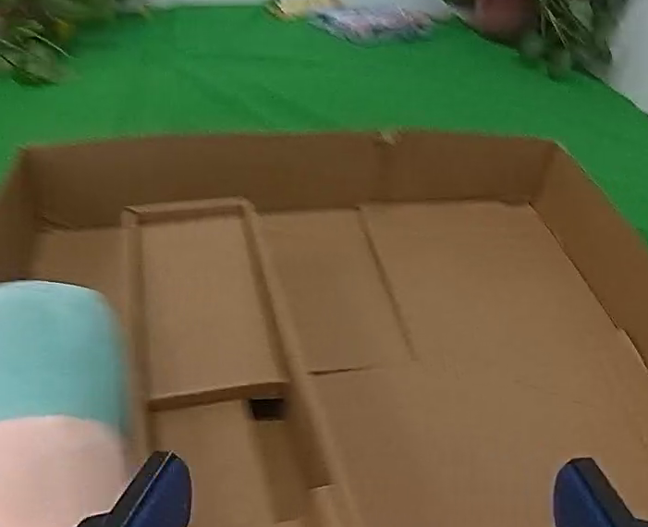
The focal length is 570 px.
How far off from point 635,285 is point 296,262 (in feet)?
0.842

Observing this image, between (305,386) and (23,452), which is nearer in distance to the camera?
(23,452)

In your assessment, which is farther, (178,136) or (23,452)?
(178,136)

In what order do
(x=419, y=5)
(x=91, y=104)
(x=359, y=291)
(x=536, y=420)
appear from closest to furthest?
(x=536, y=420) < (x=359, y=291) < (x=91, y=104) < (x=419, y=5)

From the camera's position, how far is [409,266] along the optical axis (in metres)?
0.432

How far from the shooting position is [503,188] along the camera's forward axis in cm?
50.3

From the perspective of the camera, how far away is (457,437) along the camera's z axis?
31.5 centimetres

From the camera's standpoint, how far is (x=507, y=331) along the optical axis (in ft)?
1.267

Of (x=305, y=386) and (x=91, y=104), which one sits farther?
(x=91, y=104)

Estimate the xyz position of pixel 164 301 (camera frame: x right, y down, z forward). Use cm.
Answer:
(-9.0, 2.1, 31.1)

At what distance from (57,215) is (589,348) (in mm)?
423

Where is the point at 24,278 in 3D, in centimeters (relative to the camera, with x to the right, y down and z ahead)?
(-22.2, 0.8, 38.0)

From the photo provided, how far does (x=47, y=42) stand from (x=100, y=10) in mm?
97

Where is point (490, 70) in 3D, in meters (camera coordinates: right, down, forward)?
(0.268, -0.322, 0.874)

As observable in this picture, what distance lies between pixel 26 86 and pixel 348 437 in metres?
0.684

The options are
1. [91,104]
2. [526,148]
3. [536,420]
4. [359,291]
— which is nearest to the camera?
[536,420]

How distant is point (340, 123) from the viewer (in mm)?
645

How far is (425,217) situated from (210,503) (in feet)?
1.036

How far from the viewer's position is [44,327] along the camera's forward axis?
0.755 ft

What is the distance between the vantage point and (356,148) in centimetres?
45.1

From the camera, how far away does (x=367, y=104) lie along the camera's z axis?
69.9 cm

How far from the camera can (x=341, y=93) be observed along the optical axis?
71.8cm

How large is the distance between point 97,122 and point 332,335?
0.420 meters
